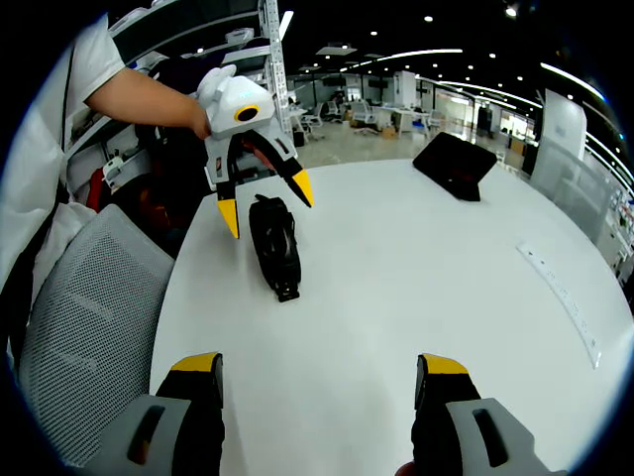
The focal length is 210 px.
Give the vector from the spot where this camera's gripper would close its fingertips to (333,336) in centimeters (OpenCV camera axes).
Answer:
(0.9, 2.0, 6.7)

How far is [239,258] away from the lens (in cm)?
28.8

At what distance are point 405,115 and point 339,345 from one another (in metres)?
4.682

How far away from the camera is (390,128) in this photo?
3545 millimetres

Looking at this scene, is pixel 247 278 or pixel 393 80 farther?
pixel 393 80

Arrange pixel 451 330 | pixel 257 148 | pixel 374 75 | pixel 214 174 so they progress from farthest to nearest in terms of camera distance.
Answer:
pixel 374 75
pixel 257 148
pixel 214 174
pixel 451 330

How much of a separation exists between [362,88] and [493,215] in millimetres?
5815

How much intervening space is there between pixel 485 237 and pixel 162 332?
508 millimetres

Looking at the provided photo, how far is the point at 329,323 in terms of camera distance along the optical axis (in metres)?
0.203

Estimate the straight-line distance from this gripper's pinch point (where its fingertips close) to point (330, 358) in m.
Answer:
0.062

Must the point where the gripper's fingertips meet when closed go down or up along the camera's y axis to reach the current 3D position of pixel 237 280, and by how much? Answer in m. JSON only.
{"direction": "up", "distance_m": 0.025}

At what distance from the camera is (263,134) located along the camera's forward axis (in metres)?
0.229

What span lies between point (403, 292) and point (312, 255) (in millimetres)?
127

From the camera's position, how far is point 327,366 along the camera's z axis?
170 millimetres

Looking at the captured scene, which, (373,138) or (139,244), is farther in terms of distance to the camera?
(373,138)

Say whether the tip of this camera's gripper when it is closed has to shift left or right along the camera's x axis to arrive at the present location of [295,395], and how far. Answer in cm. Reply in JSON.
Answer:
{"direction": "left", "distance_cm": 2.5}

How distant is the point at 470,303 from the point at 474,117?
6.160 m

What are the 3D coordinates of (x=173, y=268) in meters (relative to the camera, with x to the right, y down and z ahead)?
(-0.241, 0.027, 0.285)

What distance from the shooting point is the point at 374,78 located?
13.167ft

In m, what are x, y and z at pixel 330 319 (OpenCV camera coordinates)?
(0.011, 0.069, 0.207)

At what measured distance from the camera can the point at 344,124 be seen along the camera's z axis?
4249 millimetres

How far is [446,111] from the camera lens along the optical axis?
149.37 inches

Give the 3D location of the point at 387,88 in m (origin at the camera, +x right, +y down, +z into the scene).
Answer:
(1.823, -4.392, 4.170)

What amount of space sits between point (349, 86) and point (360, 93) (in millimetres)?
346

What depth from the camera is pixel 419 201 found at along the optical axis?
368 millimetres

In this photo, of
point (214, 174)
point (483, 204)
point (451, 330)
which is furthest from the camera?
point (483, 204)

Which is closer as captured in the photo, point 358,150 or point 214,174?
point 214,174
